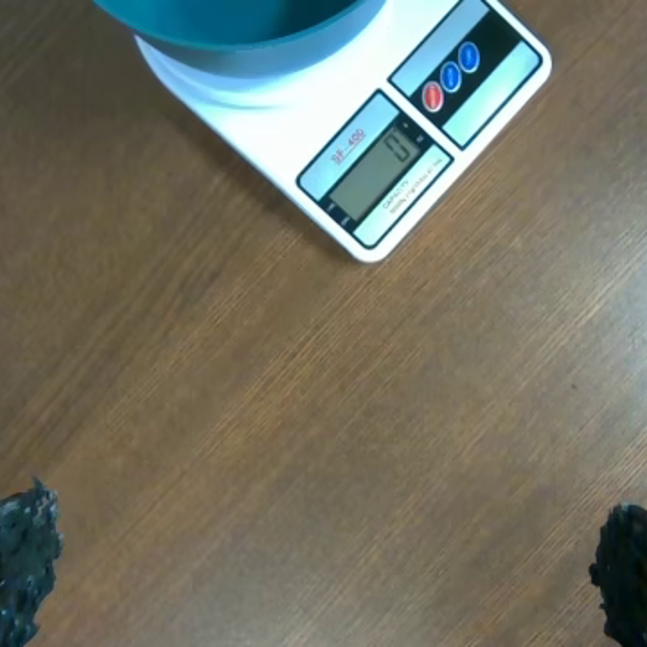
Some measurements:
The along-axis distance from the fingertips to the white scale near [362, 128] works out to 25.2cm.
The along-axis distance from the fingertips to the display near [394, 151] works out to 24.8cm.
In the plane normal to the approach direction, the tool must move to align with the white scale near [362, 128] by 1.3cm right and 2.9cm up.
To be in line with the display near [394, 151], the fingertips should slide 3.0cm right.
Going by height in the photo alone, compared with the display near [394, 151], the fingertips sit lower.
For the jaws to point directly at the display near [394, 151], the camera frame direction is up.
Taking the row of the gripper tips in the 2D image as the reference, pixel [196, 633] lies below it.
